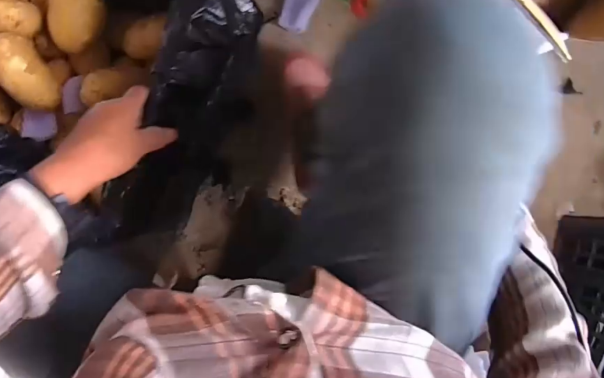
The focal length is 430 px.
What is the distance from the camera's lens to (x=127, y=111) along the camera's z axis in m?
0.351

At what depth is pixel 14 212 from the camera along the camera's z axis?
0.825 feet

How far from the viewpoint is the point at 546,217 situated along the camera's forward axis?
0.669 metres

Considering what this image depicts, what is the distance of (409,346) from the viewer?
23.4 cm

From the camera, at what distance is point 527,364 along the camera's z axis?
0.932 feet

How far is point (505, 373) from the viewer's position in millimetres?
295

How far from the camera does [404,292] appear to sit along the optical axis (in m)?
0.262
